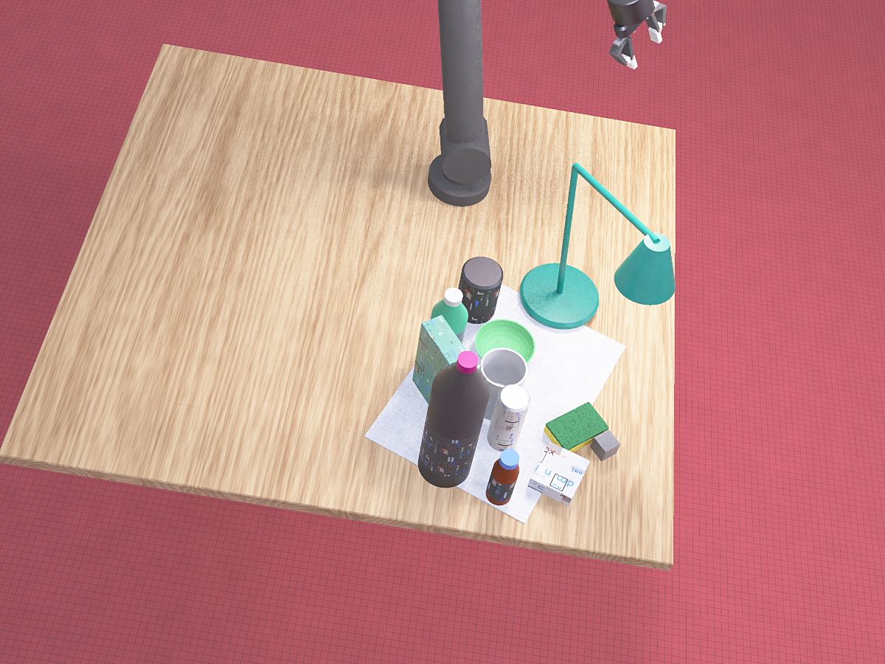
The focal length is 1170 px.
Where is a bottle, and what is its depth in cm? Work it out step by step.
Location: (453, 422)
Edge pixels: (427, 412), (481, 425)
Size in the image = √((481 − 427)² + (425 − 412)²) = 56 px
Physical size ≈ 8.4 cm
Distance = focal length × physical size ÷ size in the image = 1170 × 8.4 ÷ 56 = 175.5 cm
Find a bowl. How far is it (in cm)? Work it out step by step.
Location: (505, 338)
Edge pixels: (475, 337), (534, 343)
Size in the image = √((534 − 475)² + (343 − 337)²) = 59 px
Physical size ≈ 10.6 cm
Distance = focal length × physical size ÷ size in the image = 1170 × 10.6 ÷ 59 = 210.2 cm
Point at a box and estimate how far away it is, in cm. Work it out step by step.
Location: (558, 474)
Edge pixels: (547, 496), (569, 451)
Size in the image = √((569 − 547)² + (496 − 451)²) = 50 px
Physical size ≈ 8.6 cm
Distance = focal length × physical size ÷ size in the image = 1170 × 8.6 ÷ 50 = 201.2 cm
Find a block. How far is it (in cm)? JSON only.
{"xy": [605, 445], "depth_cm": 195.4}
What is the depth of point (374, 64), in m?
3.390
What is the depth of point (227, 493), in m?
1.869
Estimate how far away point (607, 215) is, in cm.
230.3
